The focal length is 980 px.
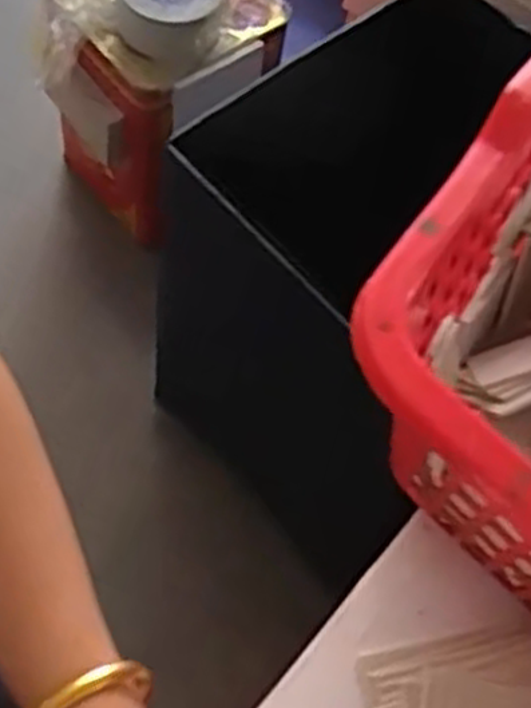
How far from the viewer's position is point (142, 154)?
4.156 feet

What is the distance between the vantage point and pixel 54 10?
119.4 cm

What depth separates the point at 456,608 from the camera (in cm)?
48.9

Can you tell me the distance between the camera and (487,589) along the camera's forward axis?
49.2 cm

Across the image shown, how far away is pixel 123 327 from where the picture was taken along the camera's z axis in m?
1.64

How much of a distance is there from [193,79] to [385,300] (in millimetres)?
877

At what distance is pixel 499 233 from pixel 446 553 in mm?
161

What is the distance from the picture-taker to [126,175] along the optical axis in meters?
1.33

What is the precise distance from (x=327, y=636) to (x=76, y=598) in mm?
127

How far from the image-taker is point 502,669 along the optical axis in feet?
1.48

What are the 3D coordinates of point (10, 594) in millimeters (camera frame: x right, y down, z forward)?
(-107, 101, 413)

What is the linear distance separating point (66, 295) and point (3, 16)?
1.944 ft

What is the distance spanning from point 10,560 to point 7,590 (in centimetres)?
1.3

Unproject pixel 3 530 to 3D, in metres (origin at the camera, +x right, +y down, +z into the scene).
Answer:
(-0.111, 0.074, 0.414)

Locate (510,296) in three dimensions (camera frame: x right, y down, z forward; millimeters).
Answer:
(120, -29, 494)

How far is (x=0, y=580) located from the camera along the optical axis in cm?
41.4

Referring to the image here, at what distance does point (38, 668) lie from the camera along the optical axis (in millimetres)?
409

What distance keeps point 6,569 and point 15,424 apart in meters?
0.06
